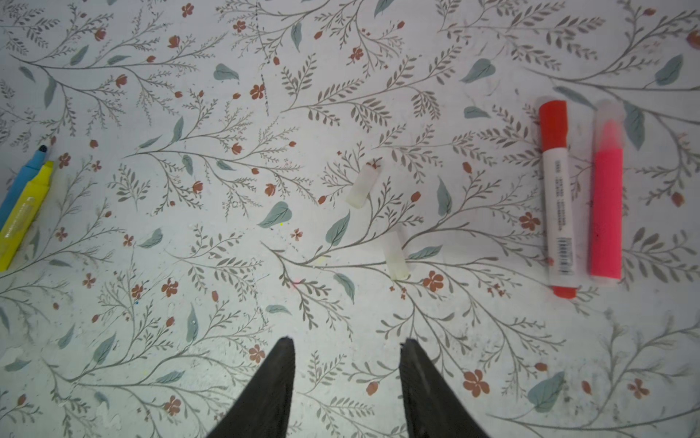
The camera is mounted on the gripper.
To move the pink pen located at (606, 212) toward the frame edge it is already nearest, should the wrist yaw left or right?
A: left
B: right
A
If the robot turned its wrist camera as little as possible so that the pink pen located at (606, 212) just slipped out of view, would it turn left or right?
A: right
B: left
B
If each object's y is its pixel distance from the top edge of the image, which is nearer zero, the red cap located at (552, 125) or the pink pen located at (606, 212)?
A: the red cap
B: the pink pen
A
